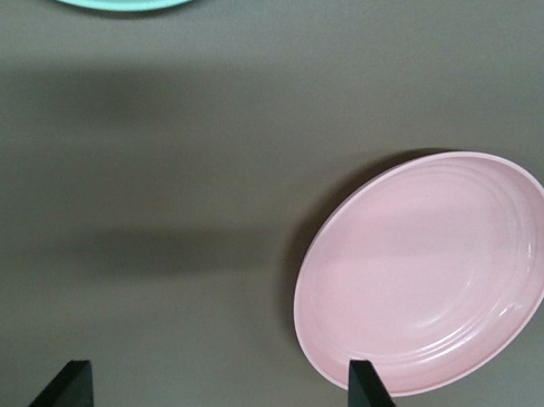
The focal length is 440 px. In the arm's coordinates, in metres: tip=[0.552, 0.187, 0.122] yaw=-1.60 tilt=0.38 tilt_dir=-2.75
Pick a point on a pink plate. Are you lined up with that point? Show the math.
Pink plate: at (429, 268)
Going straight down, the gripper lands at: (200, 222)
Error right in the image: about 0.166 m
Error up in the image: about -0.055 m
Image right, in the arm's axes = (cos(yaw), sin(yaw)) = (cos(-1.60), sin(-1.60)) = (-0.029, -1.000)
Image up, in the arm's axes = (-sin(yaw), cos(yaw)) = (1.000, -0.029)
Move = error right * image right + error up * image up = 0.166 * (-0.029, -1.000) + (-0.055) * (1.000, -0.029) = (-0.060, -0.164) m
New position = tip + move = (0.552, 0.187) + (-0.060, -0.164) = (0.492, 0.023) m
Length of the move = sqrt((-0.060)^2 + (-0.164)^2) = 0.175 m
Lined up (within 0.02 m)? 0.175 >= 0.02, so no
